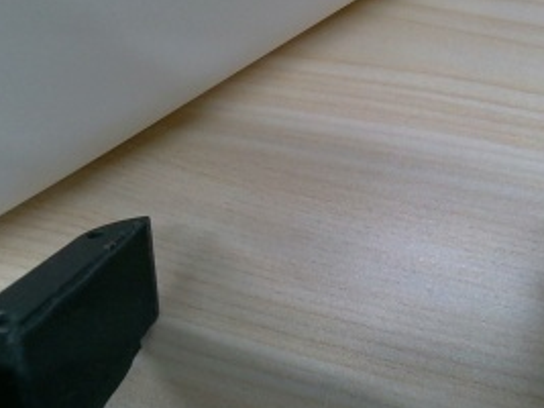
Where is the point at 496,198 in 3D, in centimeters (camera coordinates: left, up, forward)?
(-6.4, 0.1, 12.0)

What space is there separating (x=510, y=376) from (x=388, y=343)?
0.101 ft

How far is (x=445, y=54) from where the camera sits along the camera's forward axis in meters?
0.14

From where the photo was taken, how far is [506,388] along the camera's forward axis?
103 millimetres

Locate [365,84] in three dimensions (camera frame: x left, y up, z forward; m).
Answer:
(-0.031, 0.039, 0.142)

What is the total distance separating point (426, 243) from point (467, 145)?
3.4 cm

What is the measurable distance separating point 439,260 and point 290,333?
4.5cm

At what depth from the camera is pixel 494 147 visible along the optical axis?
0.414ft

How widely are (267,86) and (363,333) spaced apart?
0.08 meters

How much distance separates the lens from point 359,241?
12.3cm

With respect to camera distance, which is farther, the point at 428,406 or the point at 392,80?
the point at 392,80

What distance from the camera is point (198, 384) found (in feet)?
0.38

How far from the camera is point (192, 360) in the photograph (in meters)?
0.12

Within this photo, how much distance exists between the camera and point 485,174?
124mm

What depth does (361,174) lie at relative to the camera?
0.427 ft

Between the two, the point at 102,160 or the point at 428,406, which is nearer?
the point at 428,406

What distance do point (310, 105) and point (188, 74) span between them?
38 millimetres

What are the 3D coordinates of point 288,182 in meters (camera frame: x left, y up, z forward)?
(-0.005, 0.006, 0.133)

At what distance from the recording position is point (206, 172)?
0.14 metres

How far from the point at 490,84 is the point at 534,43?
24mm
